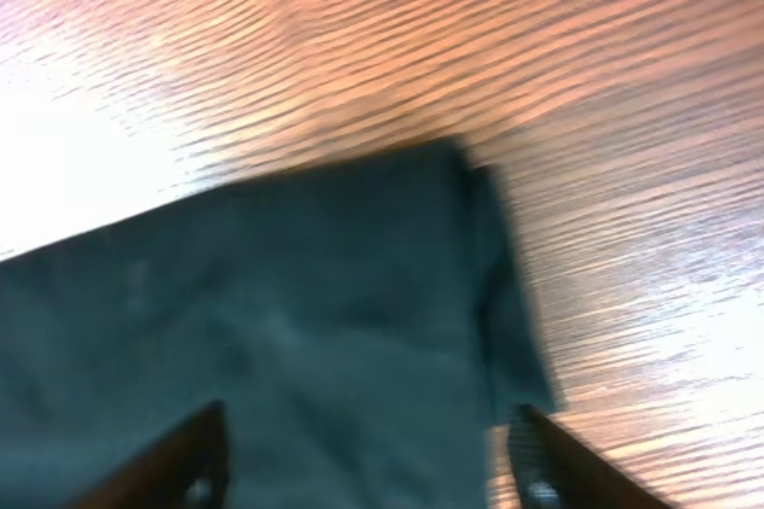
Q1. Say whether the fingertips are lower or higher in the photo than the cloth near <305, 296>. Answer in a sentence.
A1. In the photo, the fingertips appear lower than the cloth near <305, 296>.

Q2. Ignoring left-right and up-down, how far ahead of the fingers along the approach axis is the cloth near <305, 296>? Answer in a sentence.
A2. The cloth near <305, 296> lies ahead of the gripper tips, along the gripper axis, by 2.6 in.

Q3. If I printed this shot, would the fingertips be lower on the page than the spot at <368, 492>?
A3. No.

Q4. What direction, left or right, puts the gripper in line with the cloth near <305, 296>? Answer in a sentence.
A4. For alignment with the cloth near <305, 296>, the direction of travel is left.

